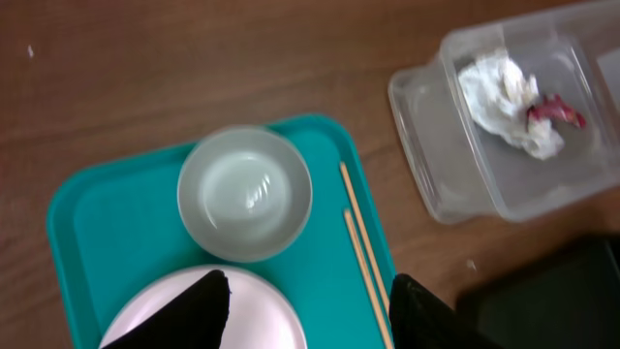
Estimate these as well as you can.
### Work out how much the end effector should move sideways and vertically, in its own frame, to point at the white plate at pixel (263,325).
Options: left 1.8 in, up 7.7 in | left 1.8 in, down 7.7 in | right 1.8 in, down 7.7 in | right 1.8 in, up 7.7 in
left 1.8 in, down 7.7 in

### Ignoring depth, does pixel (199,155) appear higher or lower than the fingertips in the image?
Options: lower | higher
higher

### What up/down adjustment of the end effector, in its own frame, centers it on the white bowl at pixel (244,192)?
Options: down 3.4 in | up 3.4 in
down 3.4 in

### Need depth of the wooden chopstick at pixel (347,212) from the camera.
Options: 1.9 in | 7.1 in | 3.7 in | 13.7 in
13.7 in

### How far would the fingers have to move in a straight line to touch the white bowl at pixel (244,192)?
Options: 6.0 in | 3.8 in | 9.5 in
9.5 in

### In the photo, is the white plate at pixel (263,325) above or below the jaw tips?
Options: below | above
below

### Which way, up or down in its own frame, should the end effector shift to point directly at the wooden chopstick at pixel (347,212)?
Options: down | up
down

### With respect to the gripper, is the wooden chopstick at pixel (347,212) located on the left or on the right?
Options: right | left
right

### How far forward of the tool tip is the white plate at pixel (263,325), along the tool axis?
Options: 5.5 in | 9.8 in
5.5 in

